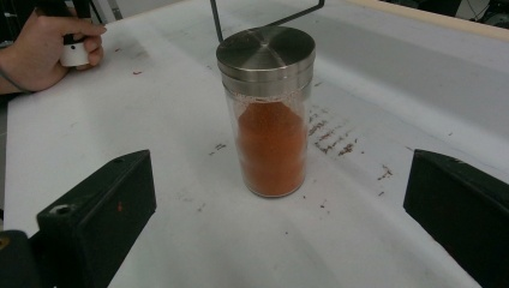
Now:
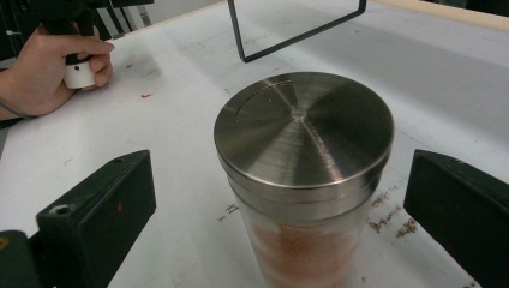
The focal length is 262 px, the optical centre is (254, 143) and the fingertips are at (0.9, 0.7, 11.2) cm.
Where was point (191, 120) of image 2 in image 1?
[180, 89]
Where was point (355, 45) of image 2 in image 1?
[315, 31]
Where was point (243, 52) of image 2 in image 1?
[221, 36]
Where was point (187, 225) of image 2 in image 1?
[185, 159]
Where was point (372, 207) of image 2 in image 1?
[322, 139]
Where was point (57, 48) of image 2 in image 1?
[57, 28]
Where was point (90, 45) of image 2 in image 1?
[86, 26]
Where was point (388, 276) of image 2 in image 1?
[331, 177]
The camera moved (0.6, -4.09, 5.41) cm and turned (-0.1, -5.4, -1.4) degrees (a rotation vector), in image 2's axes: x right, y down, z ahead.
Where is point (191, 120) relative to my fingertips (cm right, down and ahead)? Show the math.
Match in image 1: (180, 89)
Lens distortion: small
Without the rotation = (180, 89) rotated by (0.1, 5.4, 1.4) degrees = (207, 88)
Shift in y = 88 − 120 = -32 px
Pixels from centre = 88 − 143 = -55 px
Depth = (focal length × move down − pixels from centre × move ahead) / shift = (262 × (-4.09) − (-55) × 5.41) / (-32) = (-1071.58 − (-297.55)) / (-32) = -774.03 / (-32) = 24.2 cm
Right of the camera = (x − centre x) × depth / focal length = (191 − 254) × 24.2 / 262 = -5.8 cm
Down from the camera = (y − centre y) × depth / focal length = (120 − 143) × 24.2 / 262 = -2.1 cm
Offset = (right, down, depth) − fingertips = (-5.8, -2.1, 24.2) − (0.9, 0.7, 11.2) = (-6.7, -2.8, 13.0) cm
Between the fingers? no
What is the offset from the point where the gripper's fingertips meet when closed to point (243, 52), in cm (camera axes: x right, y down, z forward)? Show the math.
Match in image 1: (221, 36)
Lens distortion: small
Without the rotation = (221, 36) rotated by (0.1, 5.4, 1.4) degrees = (248, 36)
Shift in y = 36 − 52 = -16 px
Pixels from centre = 36 − 143 = -107 px
Depth = (focal length × move down − pixels from centre × move ahead) / shift = (262 × (-4.09) − (-107) × 5.41) / (-16) = (-1071.58 − (-578.87)) / (-16) = -492.71 / (-16) = 30.8 cm
Right of the camera = (x − centre x) × depth / focal length = (243 − 254) × 30.8 / 262 = -1.3 cm
Down from the camera = (y − centre y) × depth / focal length = (52 − 143) × 30.8 / 262 = -10.7 cm
Offset = (right, down, depth) − fingertips = (-1.3, -10.7, 30.8) − (0.9, 0.7, 11.2) = (-2.2, -11.4, 19.6) cm
Between the fingers? no
